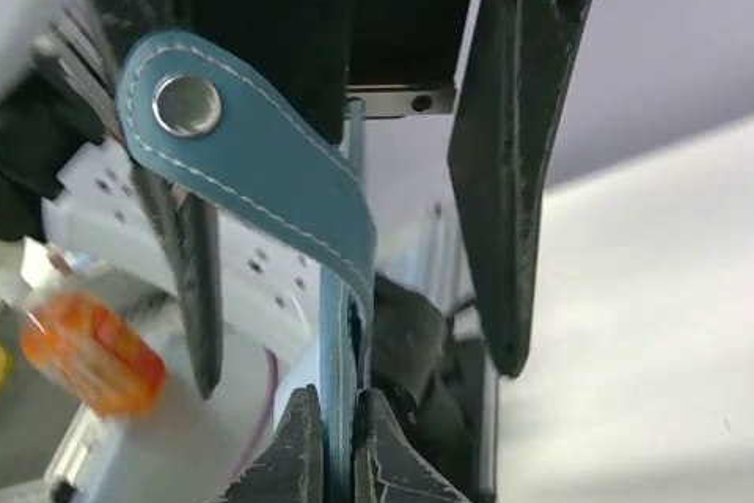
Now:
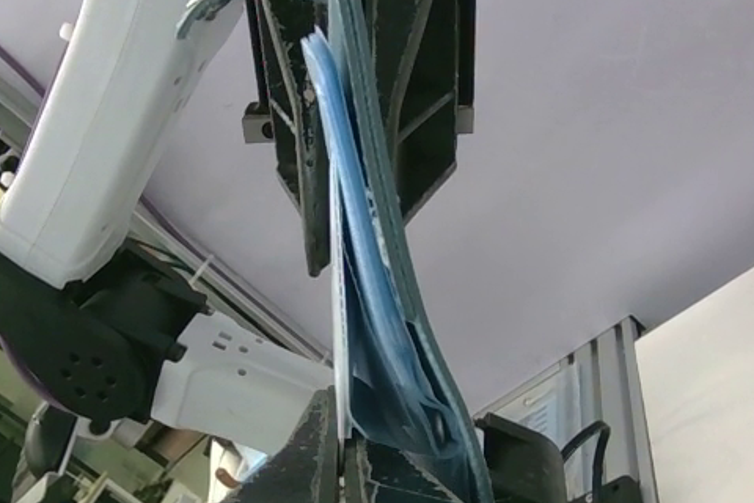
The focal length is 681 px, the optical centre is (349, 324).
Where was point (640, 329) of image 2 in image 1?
hidden
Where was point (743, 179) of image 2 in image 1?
[639, 73]
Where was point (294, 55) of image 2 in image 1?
moved
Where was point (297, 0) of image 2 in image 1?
moved
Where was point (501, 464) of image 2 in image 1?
[385, 312]
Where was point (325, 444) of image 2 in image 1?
on the gripper
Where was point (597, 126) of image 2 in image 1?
out of view
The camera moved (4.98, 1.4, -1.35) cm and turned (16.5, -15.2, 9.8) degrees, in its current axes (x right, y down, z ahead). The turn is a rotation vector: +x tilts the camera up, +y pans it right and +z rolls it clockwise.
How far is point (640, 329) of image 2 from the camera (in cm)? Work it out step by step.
Same point in image 1: hidden, so can't triangulate
Depth by eye ≈ 67.6 cm
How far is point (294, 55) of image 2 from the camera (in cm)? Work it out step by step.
Same point in image 1: it moved, so can't triangulate
Depth by eye ≈ 18.6 cm
